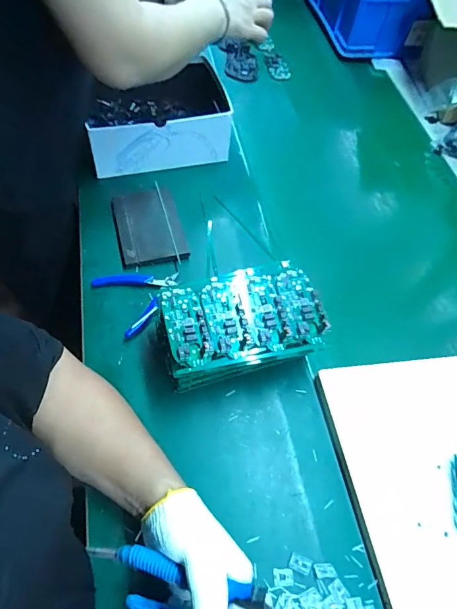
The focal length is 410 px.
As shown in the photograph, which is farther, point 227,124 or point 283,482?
point 227,124

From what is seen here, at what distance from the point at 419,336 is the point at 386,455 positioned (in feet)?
2.029

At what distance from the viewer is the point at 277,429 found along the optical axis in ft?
1.640

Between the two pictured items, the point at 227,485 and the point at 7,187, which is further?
the point at 7,187

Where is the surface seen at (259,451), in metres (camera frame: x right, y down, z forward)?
(0.036, 0.179, 0.483)

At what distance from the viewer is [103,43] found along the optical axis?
0.481m

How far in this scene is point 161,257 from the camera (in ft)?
2.043

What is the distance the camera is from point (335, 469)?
0.487m

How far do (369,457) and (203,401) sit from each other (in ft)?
0.700

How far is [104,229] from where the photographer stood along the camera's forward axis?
66.3 centimetres

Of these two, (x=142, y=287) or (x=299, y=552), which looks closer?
(x=299, y=552)

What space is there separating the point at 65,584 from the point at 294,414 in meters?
0.319

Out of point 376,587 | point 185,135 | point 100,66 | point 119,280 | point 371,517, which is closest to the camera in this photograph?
point 376,587

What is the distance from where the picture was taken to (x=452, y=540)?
0.441 metres

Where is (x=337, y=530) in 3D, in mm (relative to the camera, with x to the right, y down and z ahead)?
(121, 253, 442)

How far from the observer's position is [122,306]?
57.4cm

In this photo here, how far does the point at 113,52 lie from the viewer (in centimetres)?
48.7

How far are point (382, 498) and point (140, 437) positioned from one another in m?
0.289

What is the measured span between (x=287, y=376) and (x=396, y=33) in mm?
945

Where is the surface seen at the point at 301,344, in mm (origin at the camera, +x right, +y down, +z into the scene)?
(86, 50, 500)

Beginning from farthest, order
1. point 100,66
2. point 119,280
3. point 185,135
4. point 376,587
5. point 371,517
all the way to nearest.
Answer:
point 185,135, point 119,280, point 100,66, point 371,517, point 376,587

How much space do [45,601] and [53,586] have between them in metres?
0.013

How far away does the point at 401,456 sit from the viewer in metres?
0.496
